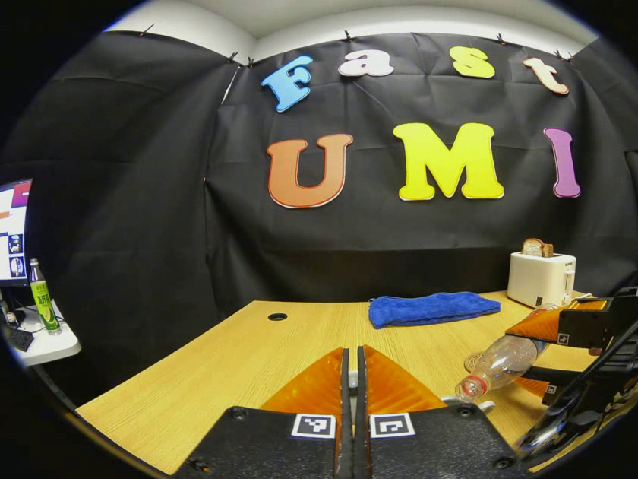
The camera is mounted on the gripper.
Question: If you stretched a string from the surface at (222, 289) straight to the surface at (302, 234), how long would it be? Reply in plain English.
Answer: The segment joining the surface at (222, 289) and the surface at (302, 234) has a length of 352 mm.

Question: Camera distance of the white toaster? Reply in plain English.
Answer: The white toaster lies at roughly 409 mm from the camera.

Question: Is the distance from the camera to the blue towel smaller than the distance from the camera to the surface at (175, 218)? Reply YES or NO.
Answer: YES

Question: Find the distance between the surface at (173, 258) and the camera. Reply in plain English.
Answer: Looking through the camera, the surface at (173, 258) is about 636 mm away.

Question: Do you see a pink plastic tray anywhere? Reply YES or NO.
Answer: NO

